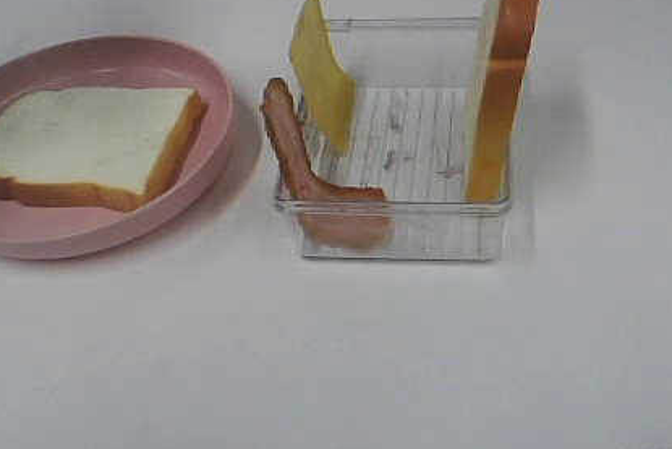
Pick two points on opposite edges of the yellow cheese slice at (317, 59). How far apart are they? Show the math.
Real size ≈ 8.9 cm
Opposite edges: (300, 13), (349, 142)
Apparent size = √((349 − 300)² + (142 − 13)²) = 138 px
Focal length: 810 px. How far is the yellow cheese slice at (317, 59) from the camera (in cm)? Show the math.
Distance from the camera = focal length × real size ÷ apparent size = 810 × 8.9 ÷ 138 = 52.2 cm
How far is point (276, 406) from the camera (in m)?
0.42
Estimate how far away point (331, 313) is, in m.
0.46
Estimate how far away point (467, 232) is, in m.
0.46
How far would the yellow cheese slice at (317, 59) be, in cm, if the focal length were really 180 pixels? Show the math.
Distance from the camera = focal length × real size ÷ apparent size = 180 × 8.9 ÷ 138 = 11.6 cm
